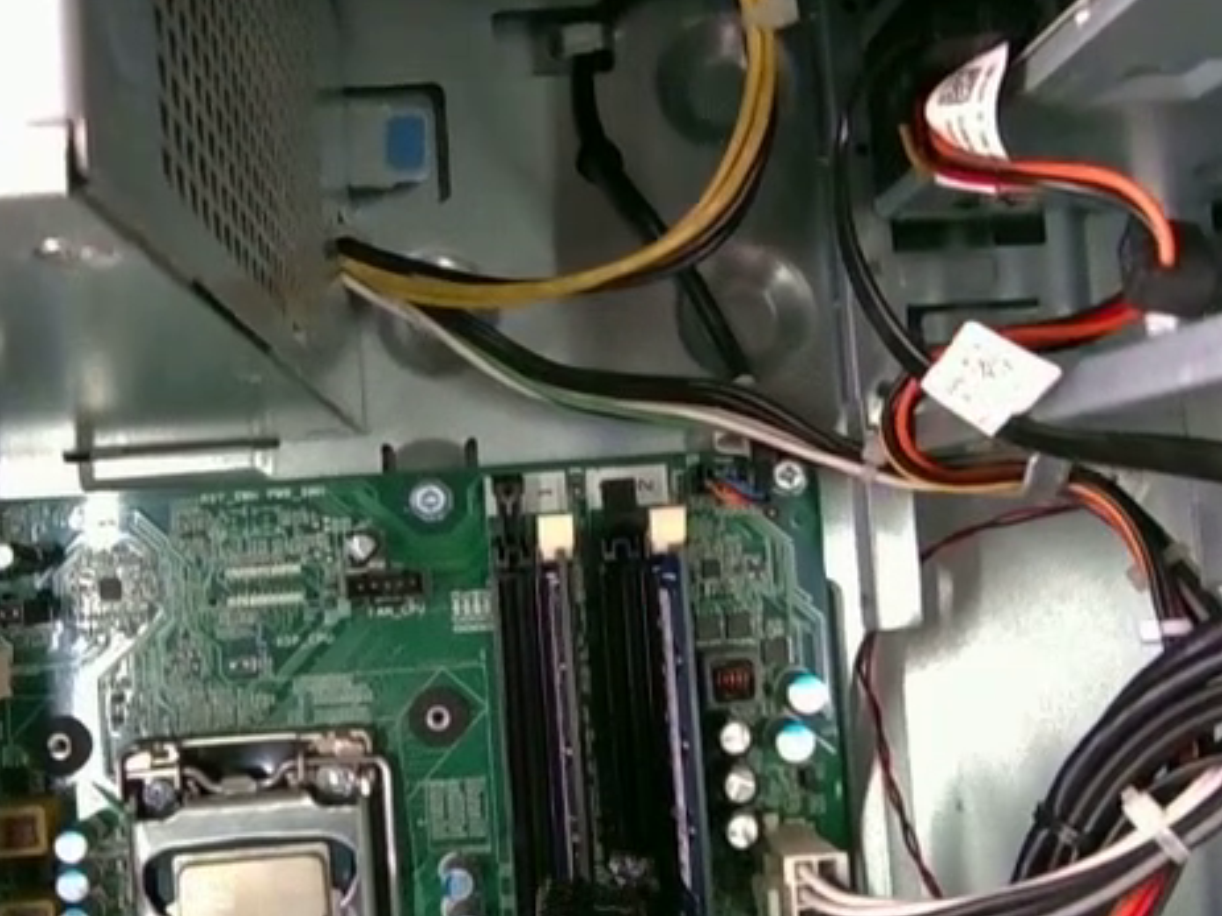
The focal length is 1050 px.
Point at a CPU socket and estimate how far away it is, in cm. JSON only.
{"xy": [262, 835], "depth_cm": 20.2}
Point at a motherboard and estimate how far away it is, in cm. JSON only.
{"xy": [88, 787], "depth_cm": 20.6}
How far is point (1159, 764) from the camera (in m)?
0.16
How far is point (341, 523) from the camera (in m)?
0.21
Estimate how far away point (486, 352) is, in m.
0.20
